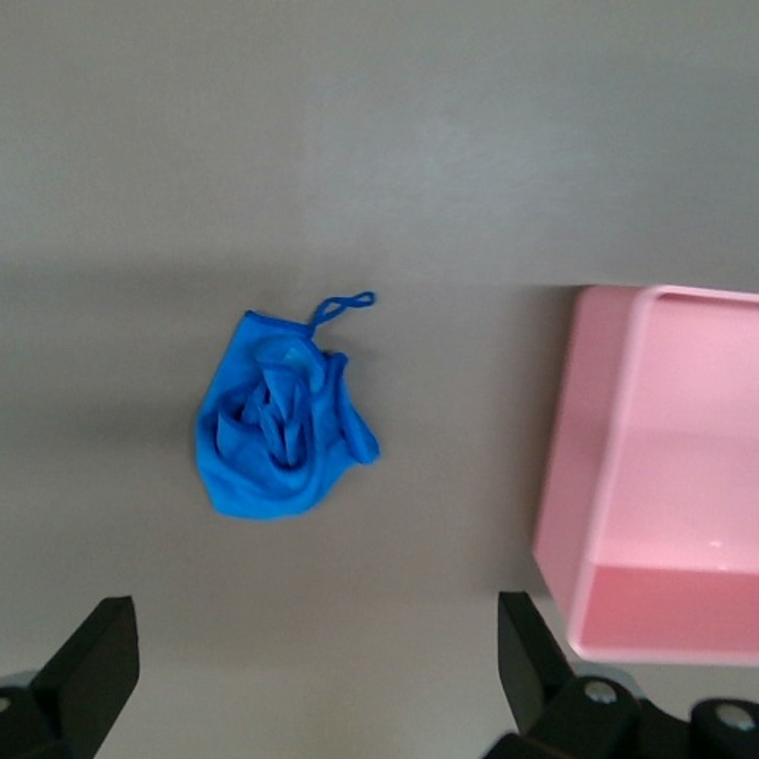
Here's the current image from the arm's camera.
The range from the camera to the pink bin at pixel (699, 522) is 481 mm.
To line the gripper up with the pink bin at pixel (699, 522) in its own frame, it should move 284 mm to the right and 88 mm down.
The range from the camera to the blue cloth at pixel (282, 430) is 414 mm.
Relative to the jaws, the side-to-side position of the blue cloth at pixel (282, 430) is 38 mm to the left.
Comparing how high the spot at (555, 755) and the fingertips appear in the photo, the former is lower.
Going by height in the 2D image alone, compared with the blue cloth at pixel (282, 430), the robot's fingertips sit lower.
